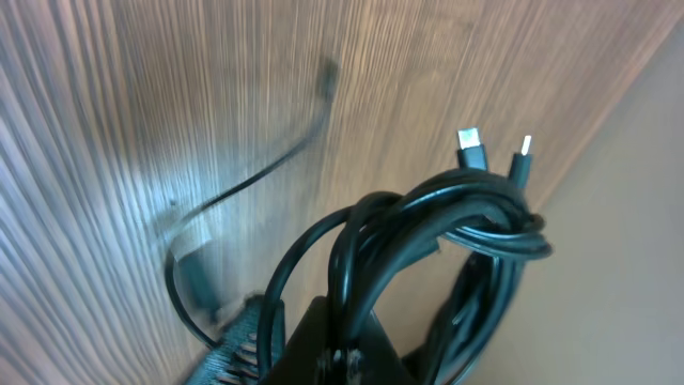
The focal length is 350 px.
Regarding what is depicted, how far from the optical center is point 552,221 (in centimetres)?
52.5

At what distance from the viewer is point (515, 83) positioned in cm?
31.0

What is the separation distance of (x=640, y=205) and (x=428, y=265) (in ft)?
0.88

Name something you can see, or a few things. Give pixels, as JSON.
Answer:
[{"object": "cables", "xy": [450, 218]}]

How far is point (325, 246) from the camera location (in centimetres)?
34.8

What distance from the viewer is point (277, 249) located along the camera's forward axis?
1.042 feet

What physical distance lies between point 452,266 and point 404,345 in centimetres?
25.3

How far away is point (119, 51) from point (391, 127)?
187mm

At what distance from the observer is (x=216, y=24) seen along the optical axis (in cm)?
17.7

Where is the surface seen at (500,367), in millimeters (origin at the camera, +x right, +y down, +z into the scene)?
(307, 337, 667)

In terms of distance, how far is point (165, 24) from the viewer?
0.17 meters

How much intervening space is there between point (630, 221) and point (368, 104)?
15.76 inches

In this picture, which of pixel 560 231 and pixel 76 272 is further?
pixel 560 231

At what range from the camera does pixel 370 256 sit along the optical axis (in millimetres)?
95

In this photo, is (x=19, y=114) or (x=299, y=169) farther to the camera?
(x=299, y=169)

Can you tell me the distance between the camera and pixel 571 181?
486 mm

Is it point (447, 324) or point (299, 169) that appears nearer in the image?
point (447, 324)

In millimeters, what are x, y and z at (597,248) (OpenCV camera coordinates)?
(350, 76, 471)
